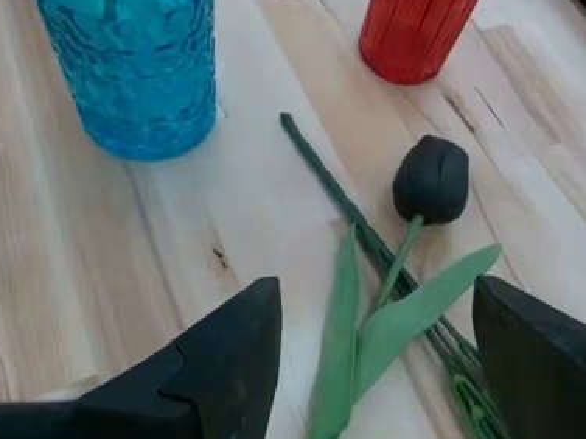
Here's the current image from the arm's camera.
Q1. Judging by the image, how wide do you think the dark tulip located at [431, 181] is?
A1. 3.4 centimetres

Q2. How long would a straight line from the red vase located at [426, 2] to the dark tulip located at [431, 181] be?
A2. 9.1 centimetres

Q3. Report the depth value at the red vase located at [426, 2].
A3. 24.4 centimetres

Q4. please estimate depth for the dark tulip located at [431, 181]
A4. 22.4 centimetres

